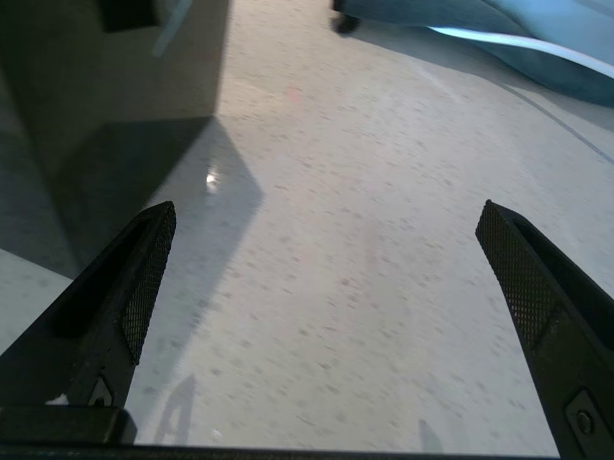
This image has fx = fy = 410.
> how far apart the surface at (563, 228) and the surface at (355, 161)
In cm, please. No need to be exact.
It's about 14 cm.
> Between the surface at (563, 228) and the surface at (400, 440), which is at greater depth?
That's the surface at (563, 228).
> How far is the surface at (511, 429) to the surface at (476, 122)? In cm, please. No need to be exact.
22 cm or so.
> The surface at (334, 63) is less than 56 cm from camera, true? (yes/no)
yes
